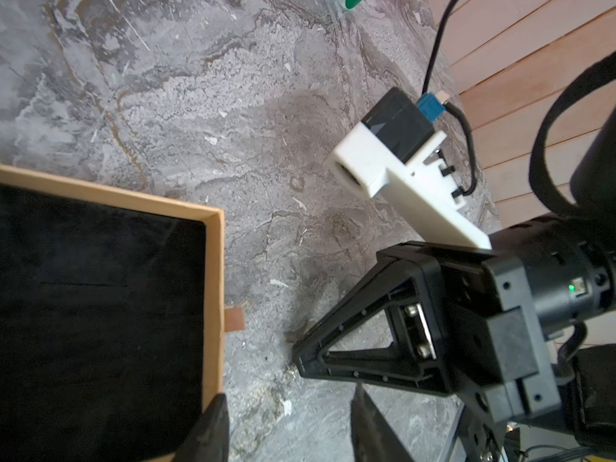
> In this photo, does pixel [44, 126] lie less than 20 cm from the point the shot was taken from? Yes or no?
Yes
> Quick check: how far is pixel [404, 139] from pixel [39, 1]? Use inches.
6.7 in
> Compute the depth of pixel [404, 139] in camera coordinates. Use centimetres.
14.6 cm
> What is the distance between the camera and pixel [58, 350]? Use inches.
3.3 in
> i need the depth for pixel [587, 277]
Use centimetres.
14.2 cm
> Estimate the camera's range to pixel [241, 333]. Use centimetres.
14.7 cm
